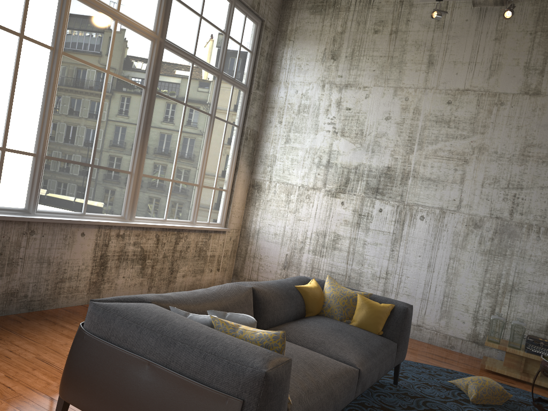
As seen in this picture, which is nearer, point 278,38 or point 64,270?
point 64,270

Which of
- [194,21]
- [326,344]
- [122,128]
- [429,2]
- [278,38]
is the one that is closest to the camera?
[326,344]

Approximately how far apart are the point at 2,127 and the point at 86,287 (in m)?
1.96

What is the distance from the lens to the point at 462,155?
6481 millimetres

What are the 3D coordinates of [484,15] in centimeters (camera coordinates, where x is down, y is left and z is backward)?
(-278, -285, -644)

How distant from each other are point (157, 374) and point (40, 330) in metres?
2.54

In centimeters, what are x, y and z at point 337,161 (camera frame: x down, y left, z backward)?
(-91, -99, -731)

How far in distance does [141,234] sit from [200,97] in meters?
2.10

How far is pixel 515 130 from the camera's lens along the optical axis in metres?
6.19

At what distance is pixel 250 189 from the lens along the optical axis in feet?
26.3

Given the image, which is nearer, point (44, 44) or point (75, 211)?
point (44, 44)

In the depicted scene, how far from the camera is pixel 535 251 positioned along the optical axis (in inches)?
237

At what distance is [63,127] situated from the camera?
484 cm

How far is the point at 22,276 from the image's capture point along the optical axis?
4.65m

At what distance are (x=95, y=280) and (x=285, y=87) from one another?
4327 mm

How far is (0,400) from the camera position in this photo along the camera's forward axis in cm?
301

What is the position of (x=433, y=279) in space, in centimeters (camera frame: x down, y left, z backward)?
(82, -222, -658)

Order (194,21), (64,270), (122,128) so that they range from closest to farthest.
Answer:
(64,270)
(122,128)
(194,21)

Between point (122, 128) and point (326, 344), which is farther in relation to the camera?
point (122, 128)

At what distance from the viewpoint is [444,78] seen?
6638mm

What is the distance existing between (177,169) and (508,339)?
4893 millimetres

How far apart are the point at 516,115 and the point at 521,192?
102 centimetres

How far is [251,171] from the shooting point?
8018 millimetres
